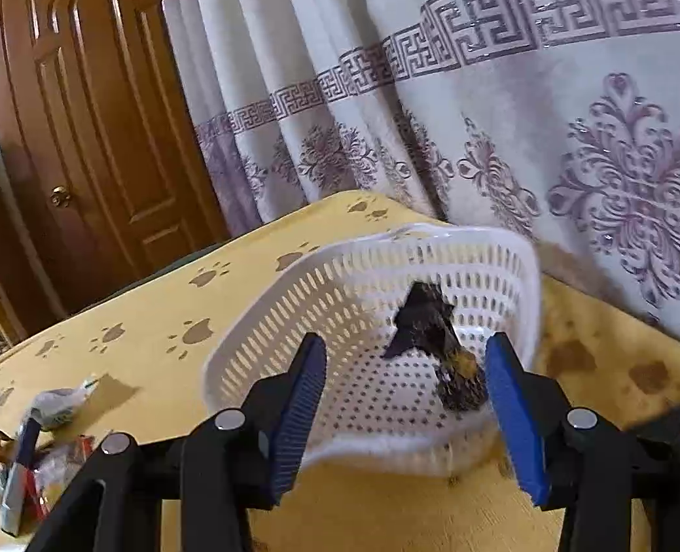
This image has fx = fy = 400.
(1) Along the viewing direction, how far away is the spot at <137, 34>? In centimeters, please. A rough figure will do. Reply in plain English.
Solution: The camera is separated from the spot at <137, 34> by 108 cm.
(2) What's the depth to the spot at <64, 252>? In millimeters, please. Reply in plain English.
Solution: The camera is separated from the spot at <64, 252> by 1240 mm.
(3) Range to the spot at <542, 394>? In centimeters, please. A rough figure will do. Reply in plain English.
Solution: The z-distance from the camera to the spot at <542, 394> is 8 cm.
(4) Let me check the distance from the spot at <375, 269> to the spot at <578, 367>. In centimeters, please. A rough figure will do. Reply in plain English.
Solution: The spot at <375, 269> and the spot at <578, 367> sit about 15 cm from each other.
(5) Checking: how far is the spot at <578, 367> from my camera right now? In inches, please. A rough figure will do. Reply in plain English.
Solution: The spot at <578, 367> sits 8 in from the camera.
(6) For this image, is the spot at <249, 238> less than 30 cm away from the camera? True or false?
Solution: false
